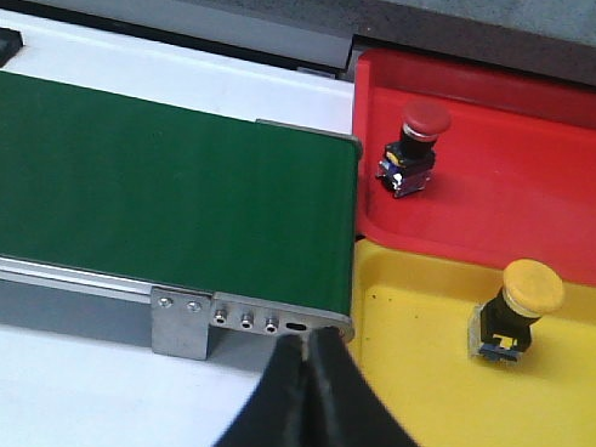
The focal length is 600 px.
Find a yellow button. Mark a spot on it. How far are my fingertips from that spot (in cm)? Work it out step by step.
Where the fingertips would meet: at (320, 380), depth ≈ 11.7 cm
Yellow button: at (534, 292), depth ≈ 35.5 cm
Forward = object depth − fingertip depth = 35.5 − 11.7 = 23.8 cm
Right of the fingertips ≈ 13.2 cm
Down from the fingertips ≈ 1.3 cm
Total distance = √(forward² + right² + down²) = √(23.8² + 13.2² + 1.3²) = 27.2 cm
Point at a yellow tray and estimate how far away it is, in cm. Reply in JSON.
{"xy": [580, 431], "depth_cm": 38.3}
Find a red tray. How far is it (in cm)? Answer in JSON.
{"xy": [574, 179], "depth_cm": 55.1}
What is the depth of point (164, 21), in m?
0.58
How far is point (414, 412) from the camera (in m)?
0.37
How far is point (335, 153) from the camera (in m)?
0.42
